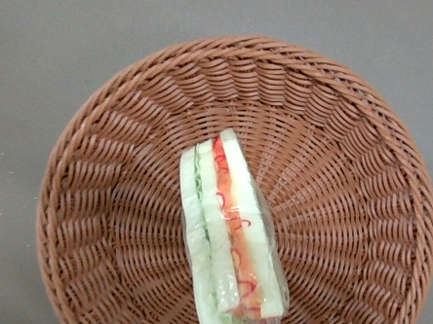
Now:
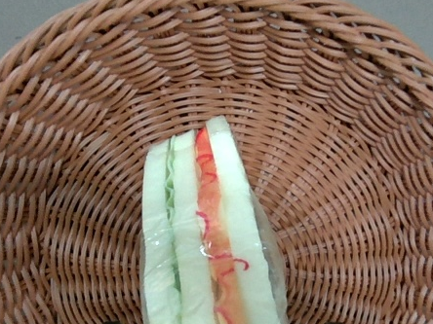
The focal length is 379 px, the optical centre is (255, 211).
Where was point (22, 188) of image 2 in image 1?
[97, 185]
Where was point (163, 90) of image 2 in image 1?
[188, 111]
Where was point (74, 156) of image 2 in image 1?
[129, 161]
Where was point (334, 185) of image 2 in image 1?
[313, 172]
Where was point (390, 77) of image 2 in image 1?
[342, 96]
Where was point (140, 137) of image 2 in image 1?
[174, 146]
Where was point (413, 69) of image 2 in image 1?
[357, 90]
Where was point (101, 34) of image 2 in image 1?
[149, 80]
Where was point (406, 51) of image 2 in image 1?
[351, 79]
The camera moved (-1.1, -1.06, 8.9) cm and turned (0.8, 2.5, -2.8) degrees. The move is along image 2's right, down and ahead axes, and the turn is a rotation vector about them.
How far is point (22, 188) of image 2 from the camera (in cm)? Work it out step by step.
Match in image 1: (97, 185)
Lens distortion: small
Without the rotation = (97, 185) rotated by (-0.8, -2.5, 2.8) degrees = (79, 182)
Disparity in x = 79 − 22 = 57 px
Pixels from centre = 79 − 255 = -176 px
Depth = (focal length × move right − pixels from centre × move ahead) ÷ disparity = (379 × (-1.1) − (-176) × 8.9) ÷ 57 = (-416.9 − (-1566.4)) ÷ 57 = 1149.5 ÷ 57 = 20.2 cm
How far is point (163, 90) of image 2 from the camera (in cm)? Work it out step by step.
Match in image 1: (188, 111)
Lens distortion: small
Without the rotation = (188, 111) rotated by (-0.8, -2.5, 2.8) degrees = (176, 112)
Disparity in y = 112 − 90 = 22 px
Pixels from centre = 112 − 211 = -99 px
Depth = (focal length × move down − pixels from centre × move ahead) ÷ disparity = (379 × (-1.06) − (-99) × 8.9) ÷ 22 = (-401.74 − (-881.1)) ÷ 22 = 479.36 ÷ 22 = 21.8 cm
